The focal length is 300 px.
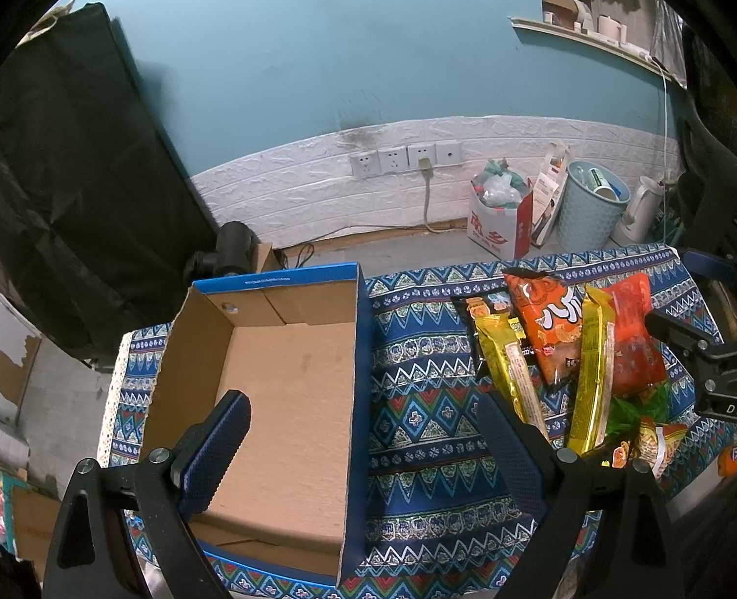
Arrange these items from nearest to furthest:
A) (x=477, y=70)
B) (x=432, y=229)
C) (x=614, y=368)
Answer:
(x=614, y=368) < (x=477, y=70) < (x=432, y=229)

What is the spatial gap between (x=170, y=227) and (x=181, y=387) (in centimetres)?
59.8

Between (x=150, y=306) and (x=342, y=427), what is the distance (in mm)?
611

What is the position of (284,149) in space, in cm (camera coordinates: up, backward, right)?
(43.9, -77.2, -24.3)

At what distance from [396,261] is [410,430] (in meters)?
0.736

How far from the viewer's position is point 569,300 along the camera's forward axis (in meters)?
0.302

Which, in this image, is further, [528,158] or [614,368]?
[528,158]

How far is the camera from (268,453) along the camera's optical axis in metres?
0.314

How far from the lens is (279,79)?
602 mm

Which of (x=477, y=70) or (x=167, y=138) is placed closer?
(x=477, y=70)

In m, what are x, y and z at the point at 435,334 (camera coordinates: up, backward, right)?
(-0.043, -0.365, 0.083)

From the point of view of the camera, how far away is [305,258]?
1062mm

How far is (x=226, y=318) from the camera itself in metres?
0.415

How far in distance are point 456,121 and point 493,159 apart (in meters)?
0.155

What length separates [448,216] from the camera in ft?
3.294

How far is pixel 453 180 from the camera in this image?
0.889 metres

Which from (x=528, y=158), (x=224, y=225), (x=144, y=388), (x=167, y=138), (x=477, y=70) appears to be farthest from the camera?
(x=224, y=225)

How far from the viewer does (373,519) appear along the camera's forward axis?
0.835 ft

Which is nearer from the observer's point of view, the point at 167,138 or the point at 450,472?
the point at 450,472

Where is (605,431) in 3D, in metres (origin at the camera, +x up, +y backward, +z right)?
(-0.140, -0.223, 0.258)

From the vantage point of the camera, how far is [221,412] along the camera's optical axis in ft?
0.285

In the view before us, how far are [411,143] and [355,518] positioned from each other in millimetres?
879

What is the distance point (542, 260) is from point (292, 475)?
45.7 cm
